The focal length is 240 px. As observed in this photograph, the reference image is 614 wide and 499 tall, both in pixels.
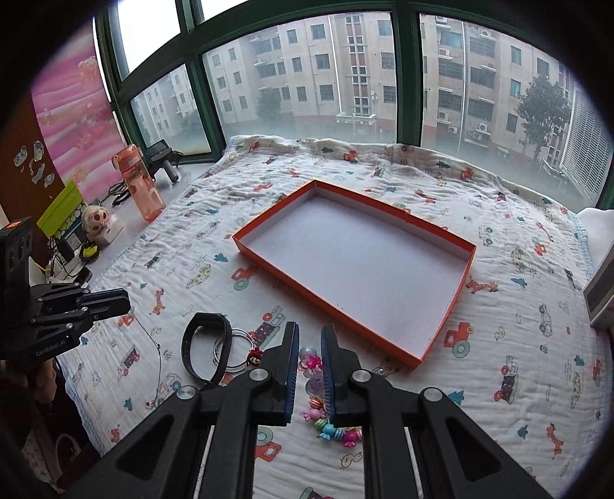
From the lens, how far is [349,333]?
9.73 inches

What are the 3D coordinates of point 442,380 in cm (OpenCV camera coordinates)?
(13.7, 11.7, 19.1)

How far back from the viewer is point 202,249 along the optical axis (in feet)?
1.259

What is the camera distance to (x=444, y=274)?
0.905 feet

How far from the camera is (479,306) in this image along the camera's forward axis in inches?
9.32

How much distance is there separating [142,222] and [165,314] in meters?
0.405

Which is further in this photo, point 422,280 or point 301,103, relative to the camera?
point 301,103

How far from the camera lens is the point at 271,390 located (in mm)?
71

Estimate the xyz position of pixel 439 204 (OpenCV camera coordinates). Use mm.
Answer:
(242, -113, 376)

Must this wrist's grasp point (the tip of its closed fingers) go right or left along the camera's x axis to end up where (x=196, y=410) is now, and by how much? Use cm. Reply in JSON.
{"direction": "left", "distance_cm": 3.5}

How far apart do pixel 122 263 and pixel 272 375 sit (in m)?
0.525

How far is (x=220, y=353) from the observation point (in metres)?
0.249

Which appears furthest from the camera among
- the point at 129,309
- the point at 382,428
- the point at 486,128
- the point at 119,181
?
the point at 119,181

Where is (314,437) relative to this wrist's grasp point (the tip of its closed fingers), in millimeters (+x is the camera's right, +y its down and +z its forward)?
(5, 122, 47)

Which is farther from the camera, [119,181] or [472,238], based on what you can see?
[119,181]

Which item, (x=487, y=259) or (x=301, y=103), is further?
(x=301, y=103)

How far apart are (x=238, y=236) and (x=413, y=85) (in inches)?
17.83

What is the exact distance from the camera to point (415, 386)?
19.5cm

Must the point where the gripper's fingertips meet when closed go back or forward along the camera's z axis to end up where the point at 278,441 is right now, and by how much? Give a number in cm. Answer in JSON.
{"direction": "forward", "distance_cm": 4.7}

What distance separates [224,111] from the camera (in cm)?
61.5

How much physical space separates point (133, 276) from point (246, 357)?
314 millimetres

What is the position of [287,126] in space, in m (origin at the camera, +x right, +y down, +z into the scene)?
(-0.059, -0.395, 0.586)

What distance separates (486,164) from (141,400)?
2.539ft

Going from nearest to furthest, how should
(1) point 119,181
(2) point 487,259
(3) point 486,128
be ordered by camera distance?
(2) point 487,259, (3) point 486,128, (1) point 119,181

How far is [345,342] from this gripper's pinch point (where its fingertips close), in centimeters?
12.7

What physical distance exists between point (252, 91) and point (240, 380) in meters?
0.725

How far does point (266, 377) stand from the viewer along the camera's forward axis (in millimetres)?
73
